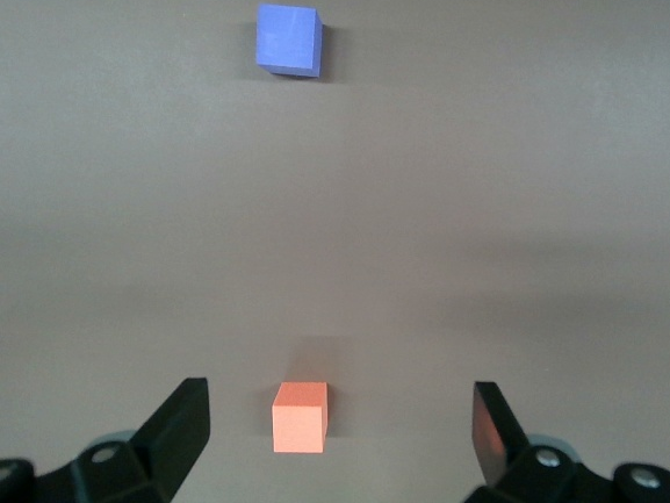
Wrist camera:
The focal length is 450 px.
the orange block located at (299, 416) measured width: 6.8 cm.
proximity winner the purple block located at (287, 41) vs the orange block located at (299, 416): The purple block.
